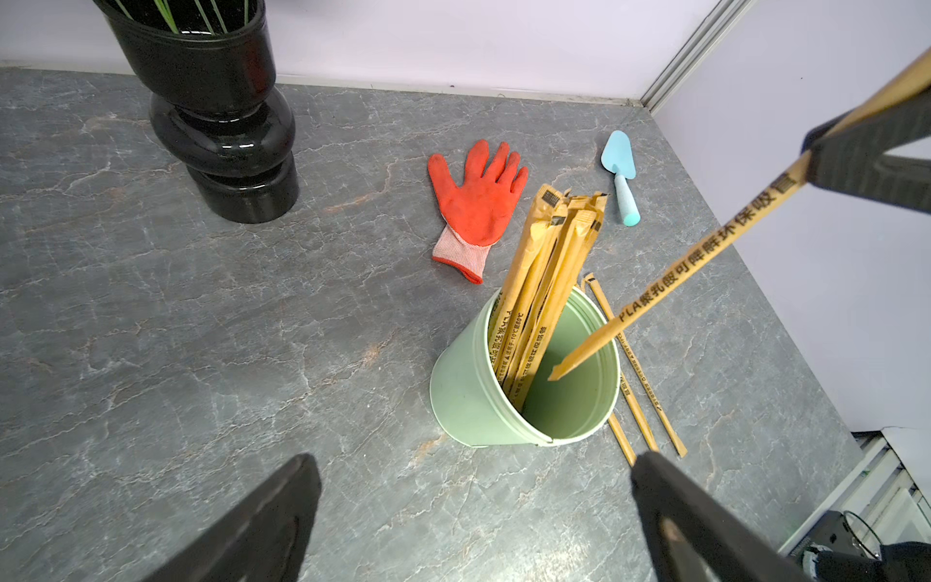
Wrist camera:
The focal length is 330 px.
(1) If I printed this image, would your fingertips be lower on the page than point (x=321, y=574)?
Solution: No.
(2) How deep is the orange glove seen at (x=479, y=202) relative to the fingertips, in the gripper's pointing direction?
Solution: Still 381 millimetres.
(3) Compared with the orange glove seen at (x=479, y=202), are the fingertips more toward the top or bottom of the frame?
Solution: The fingertips are nearer the bottom of the frame than the orange glove seen at (x=479, y=202).
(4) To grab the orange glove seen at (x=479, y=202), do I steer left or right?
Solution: Right, I think.
